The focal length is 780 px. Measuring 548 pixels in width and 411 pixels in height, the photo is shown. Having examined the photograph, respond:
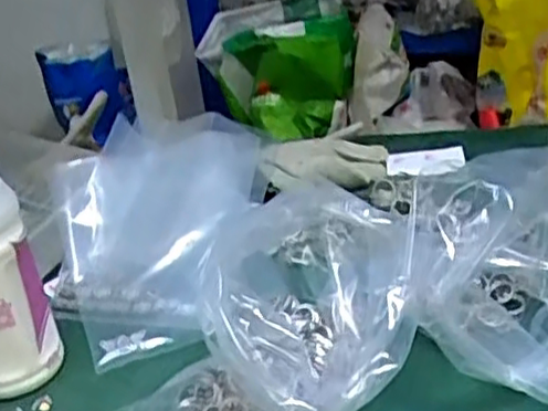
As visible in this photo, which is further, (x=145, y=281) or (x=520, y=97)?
(x=520, y=97)

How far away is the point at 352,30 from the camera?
5.516 ft

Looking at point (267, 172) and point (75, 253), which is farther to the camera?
point (267, 172)

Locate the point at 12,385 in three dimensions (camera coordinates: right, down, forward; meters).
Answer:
(-0.173, 0.119, 0.520)

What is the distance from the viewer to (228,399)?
0.460m

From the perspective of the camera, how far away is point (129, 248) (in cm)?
64.0

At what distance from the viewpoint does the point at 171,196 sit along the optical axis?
0.658 metres

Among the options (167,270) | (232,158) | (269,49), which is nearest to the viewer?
(167,270)

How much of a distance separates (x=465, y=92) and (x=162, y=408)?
1.484 meters

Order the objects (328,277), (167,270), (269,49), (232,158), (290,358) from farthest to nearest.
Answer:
(269,49) > (232,158) > (167,270) > (328,277) > (290,358)

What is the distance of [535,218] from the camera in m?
0.493

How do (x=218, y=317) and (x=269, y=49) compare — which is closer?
(x=218, y=317)

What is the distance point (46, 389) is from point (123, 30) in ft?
1.154

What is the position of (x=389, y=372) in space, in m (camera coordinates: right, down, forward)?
(0.063, 0.091, 0.422)

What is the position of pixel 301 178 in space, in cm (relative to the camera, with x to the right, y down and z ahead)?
(2.4, -2.4, 68.8)

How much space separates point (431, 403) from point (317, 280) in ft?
0.357

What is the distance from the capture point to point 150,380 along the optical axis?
1.708 ft

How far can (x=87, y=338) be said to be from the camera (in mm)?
573

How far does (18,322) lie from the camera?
1.659 feet

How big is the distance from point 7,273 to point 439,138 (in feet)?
1.475

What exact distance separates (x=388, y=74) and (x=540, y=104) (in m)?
0.311

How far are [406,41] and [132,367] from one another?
1.285 meters

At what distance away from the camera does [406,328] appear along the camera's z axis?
42.3cm
